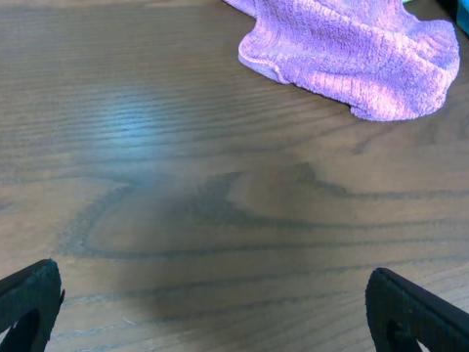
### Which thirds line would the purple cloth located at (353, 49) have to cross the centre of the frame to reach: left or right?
left

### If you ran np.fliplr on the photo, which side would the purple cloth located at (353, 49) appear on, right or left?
left

